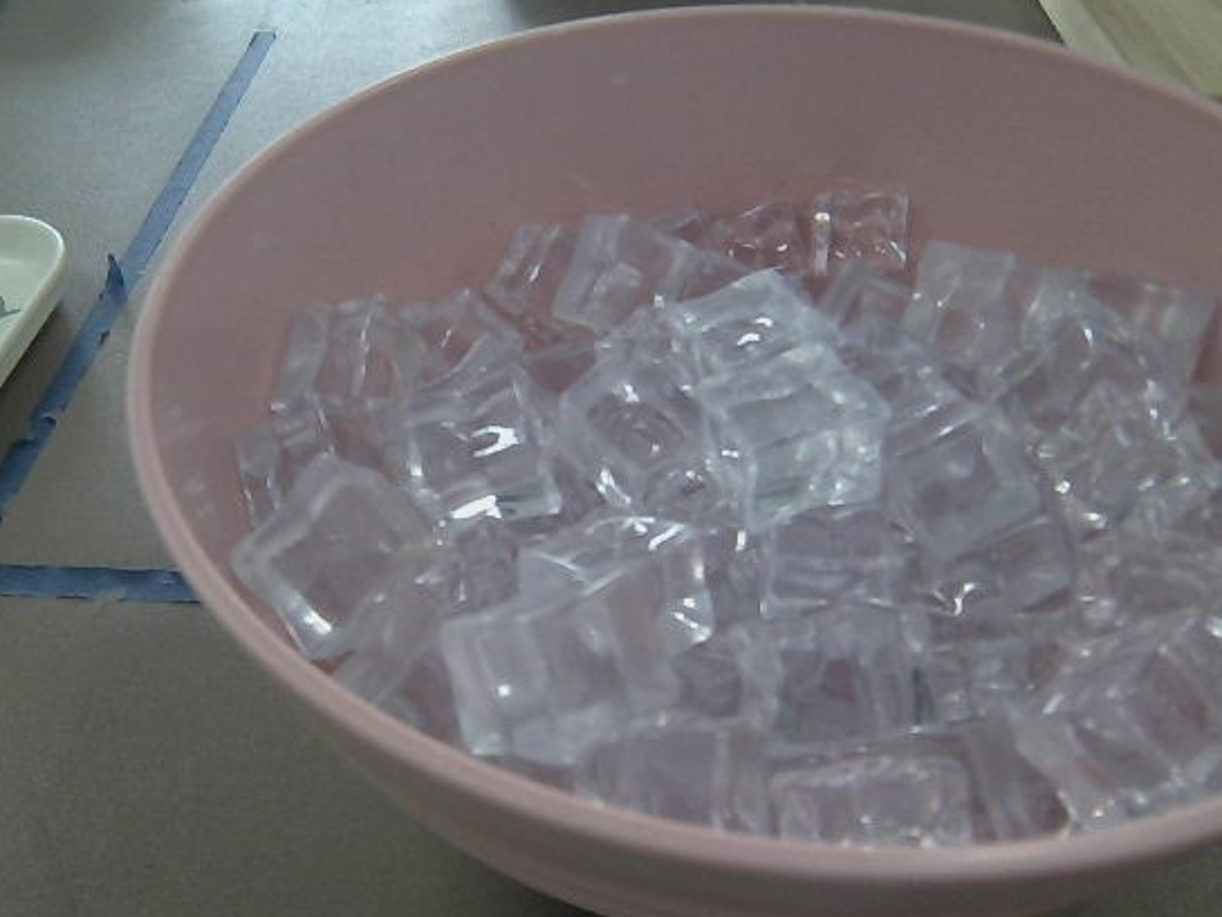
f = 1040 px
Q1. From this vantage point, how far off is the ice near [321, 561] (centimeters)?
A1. 16.3cm.

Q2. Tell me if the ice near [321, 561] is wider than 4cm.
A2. No.

